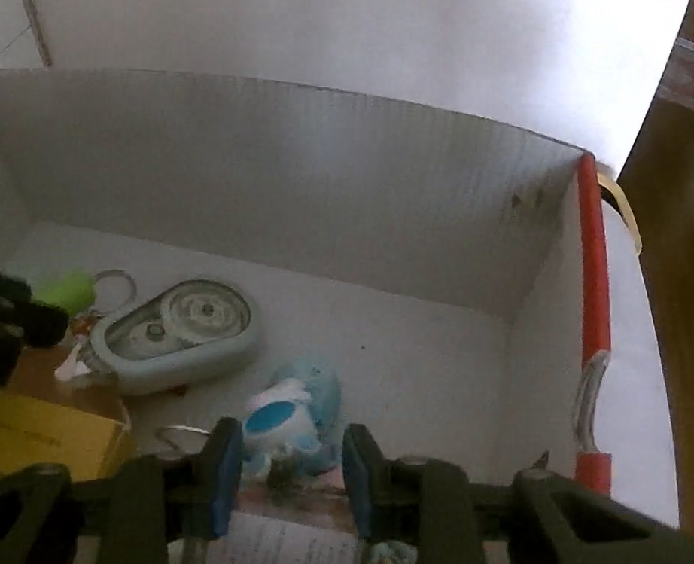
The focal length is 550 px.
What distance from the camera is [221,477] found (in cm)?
10.4

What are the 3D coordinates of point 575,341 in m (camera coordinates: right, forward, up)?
(0.069, 0.157, -0.017)

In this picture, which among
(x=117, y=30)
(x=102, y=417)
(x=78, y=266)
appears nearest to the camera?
(x=102, y=417)

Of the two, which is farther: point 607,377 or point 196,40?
point 196,40

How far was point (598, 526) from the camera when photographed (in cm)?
7.5

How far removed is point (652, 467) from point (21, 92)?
0.348 meters

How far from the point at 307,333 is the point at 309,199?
63 millimetres

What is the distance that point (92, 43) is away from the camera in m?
1.054

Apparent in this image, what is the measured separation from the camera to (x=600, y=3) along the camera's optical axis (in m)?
0.821

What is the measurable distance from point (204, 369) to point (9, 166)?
16.3cm

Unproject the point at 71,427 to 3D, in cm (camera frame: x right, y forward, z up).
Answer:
(-9.2, 16.8, -4.9)

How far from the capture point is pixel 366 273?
0.888ft

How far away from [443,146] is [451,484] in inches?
5.69

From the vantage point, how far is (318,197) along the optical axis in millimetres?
240

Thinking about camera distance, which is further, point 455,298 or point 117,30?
point 117,30

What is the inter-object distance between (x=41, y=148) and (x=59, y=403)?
139 millimetres

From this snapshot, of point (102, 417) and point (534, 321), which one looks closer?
point (102, 417)

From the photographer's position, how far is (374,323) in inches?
10.49

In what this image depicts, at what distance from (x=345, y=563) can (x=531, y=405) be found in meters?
0.089

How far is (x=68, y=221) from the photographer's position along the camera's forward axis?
291 millimetres

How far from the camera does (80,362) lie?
0.193m

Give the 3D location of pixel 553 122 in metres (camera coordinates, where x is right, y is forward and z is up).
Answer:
(0.419, 1.043, 0.320)

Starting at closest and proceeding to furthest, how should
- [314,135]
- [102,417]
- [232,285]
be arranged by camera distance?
[102,417] → [314,135] → [232,285]
